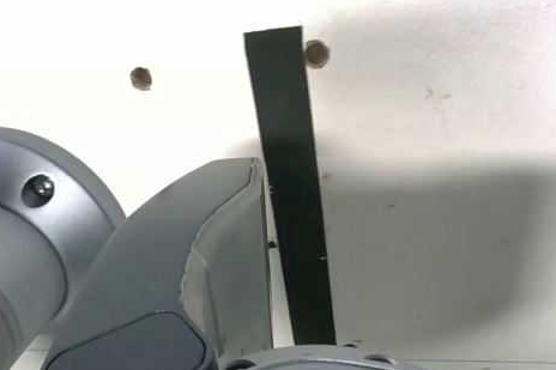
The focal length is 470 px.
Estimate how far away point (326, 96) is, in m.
0.163
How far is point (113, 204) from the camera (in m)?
0.196
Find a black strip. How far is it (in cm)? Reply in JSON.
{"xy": [275, 52], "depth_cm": 15.9}
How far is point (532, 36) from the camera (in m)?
0.144
